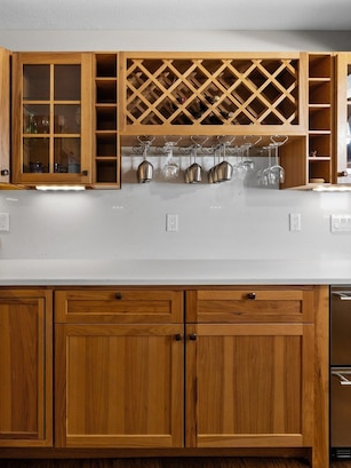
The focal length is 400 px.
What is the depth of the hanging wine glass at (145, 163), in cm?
233.4
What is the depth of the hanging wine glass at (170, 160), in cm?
233.6
